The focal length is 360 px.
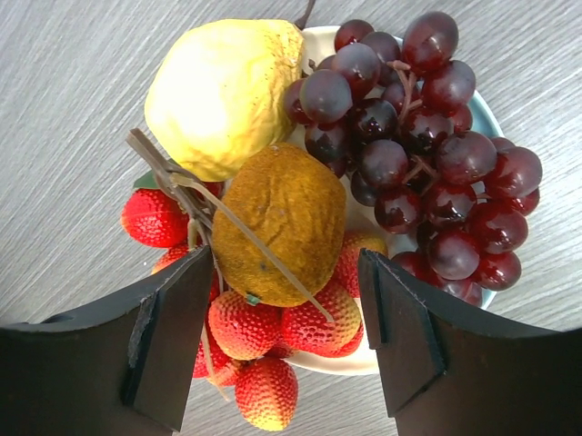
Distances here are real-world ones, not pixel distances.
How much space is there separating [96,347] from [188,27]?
9.05 inches

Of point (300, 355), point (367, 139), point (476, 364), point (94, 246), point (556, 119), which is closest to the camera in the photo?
point (476, 364)

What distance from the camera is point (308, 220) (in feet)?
0.44

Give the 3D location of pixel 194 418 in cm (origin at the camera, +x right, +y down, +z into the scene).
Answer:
(-8.4, 17.2, 30.2)

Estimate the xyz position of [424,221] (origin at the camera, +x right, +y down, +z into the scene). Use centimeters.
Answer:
(5.8, 0.2, 15.8)

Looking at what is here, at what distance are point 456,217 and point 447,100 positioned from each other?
4.7cm

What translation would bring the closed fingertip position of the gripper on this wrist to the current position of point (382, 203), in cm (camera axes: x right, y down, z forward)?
(4.1, -2.4, 0.1)

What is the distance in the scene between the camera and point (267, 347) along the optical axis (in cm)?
17.3

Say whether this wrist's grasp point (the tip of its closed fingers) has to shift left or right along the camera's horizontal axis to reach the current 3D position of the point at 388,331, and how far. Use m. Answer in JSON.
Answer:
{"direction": "right", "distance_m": 0.034}

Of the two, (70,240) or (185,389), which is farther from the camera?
(70,240)

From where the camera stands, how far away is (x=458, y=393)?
6.7cm

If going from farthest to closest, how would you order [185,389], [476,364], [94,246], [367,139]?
[94,246] → [367,139] → [185,389] → [476,364]

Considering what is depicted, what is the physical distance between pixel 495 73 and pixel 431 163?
69 millimetres

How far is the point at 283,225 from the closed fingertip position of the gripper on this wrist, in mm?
22

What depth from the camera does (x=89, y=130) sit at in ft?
0.93

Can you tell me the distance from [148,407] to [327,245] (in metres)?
0.08

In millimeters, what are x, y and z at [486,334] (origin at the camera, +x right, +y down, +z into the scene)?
(34, 21, 62)

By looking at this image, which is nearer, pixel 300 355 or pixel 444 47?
pixel 444 47

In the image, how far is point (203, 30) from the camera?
157 mm

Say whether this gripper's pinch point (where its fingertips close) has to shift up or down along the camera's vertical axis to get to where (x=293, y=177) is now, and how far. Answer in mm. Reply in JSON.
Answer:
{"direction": "up", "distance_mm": 34}

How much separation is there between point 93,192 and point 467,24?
0.953 feet

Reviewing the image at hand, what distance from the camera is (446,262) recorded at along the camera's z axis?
5.58 inches

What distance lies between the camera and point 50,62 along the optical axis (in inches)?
11.21

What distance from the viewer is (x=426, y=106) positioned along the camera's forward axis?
14.7 centimetres

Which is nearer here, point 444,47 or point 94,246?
point 444,47

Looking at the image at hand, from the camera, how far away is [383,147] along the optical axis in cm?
14.2

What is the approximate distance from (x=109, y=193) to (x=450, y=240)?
0.851 ft
